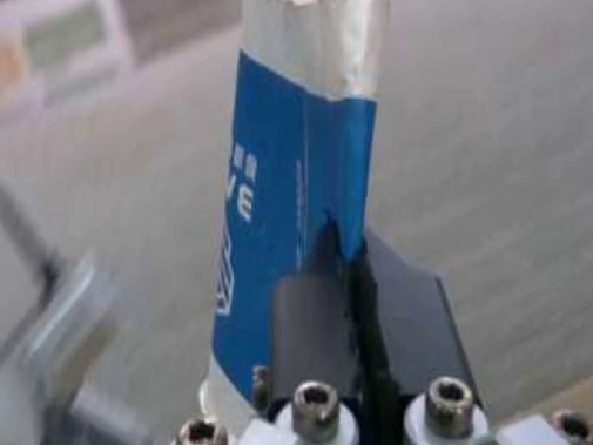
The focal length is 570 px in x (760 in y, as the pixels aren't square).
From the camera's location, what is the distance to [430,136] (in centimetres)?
136.9

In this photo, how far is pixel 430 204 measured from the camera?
115.7 cm

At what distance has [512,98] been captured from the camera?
138.6 centimetres

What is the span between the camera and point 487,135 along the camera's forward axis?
4.224ft

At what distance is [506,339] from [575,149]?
0.47 meters

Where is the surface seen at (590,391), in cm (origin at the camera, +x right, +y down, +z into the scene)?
(37.4, 16.2, 70.4)

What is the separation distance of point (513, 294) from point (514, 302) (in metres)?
0.02

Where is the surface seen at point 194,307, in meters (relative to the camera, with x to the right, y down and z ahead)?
(-0.187, 0.117, 1.026)

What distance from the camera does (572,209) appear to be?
997 mm

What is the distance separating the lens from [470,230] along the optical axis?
1.05m

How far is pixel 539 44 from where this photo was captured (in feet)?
5.21

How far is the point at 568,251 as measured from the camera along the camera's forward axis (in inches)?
36.12

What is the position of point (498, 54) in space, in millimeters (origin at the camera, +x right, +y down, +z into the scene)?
(576, -358, 1617)

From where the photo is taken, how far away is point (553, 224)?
0.99m

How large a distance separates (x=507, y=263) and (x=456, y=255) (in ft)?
0.30
